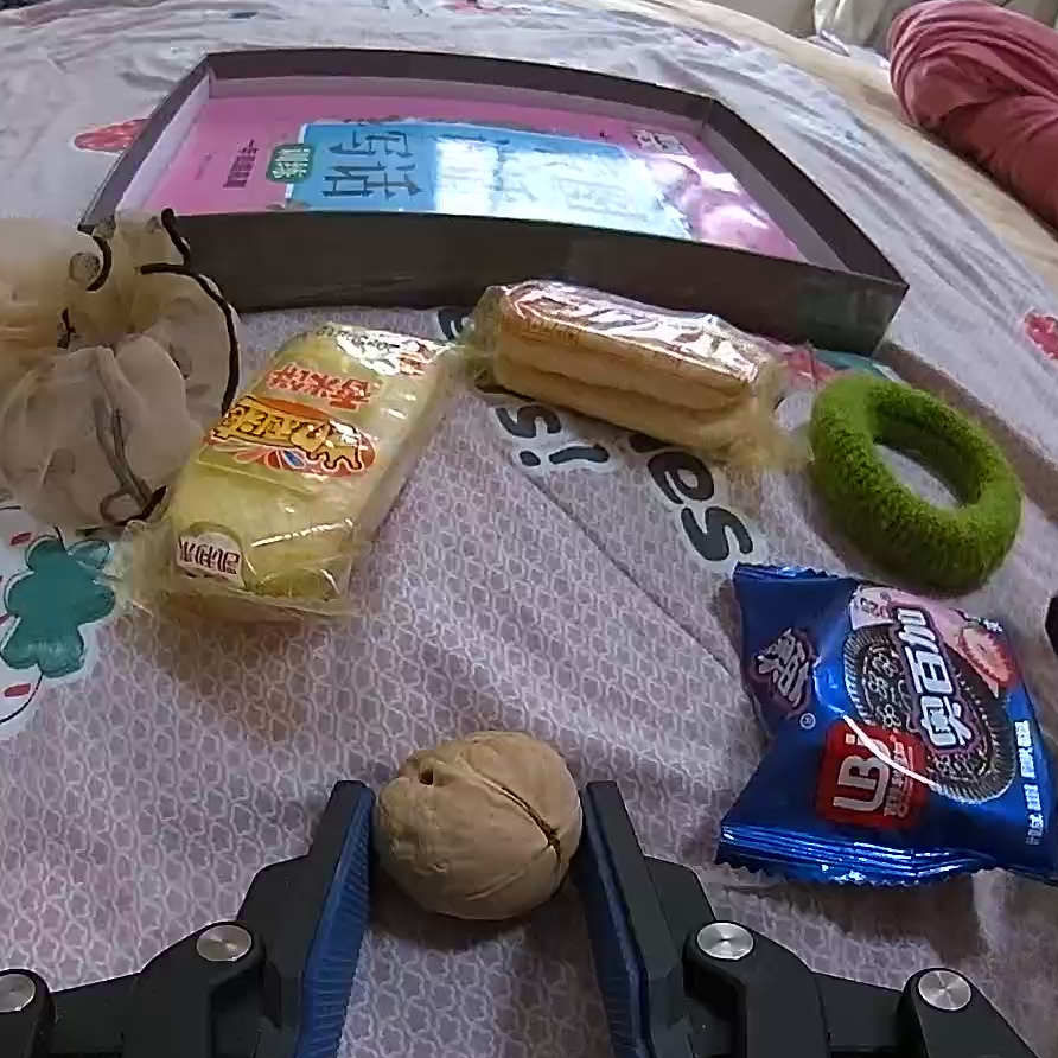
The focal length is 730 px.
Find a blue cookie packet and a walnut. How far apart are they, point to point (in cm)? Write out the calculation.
Blue cookie packet: at (898, 739), depth ≈ 11.0 cm
Walnut: at (477, 824), depth ≈ 10.1 cm
Difference in the image plane ≈ 7.3 cm
Depth difference = 11.0 − 10.1 = 0.9 cm
Total distance = √(difference in the image plane² + depth difference²) = √(7.3² + 0.9²) = 7.4 cm
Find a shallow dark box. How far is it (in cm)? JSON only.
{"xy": [495, 265], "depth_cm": 21.4}
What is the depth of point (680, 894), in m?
0.089
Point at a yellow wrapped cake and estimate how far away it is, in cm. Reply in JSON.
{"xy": [305, 466], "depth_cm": 13.3}
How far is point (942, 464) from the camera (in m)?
0.196
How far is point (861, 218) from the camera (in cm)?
34.7
